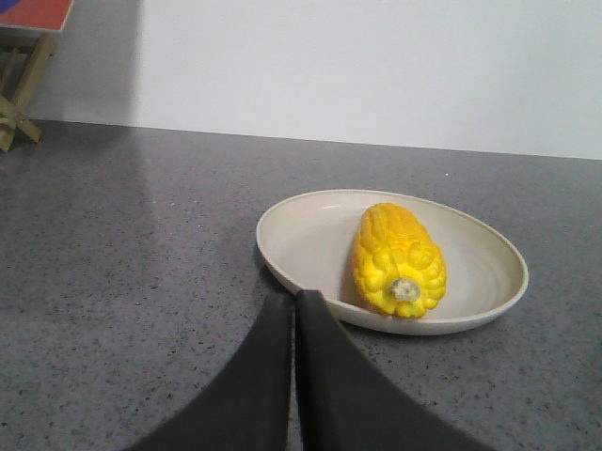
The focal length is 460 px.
closer: point 158,423 or point 262,46: Point 158,423.
distant one of point 128,379, point 235,397: Point 128,379.
point 470,379 distance from viewpoint: 25.6 centimeters.
nearest to cam (point 77,211|point 432,262): Point 432,262.
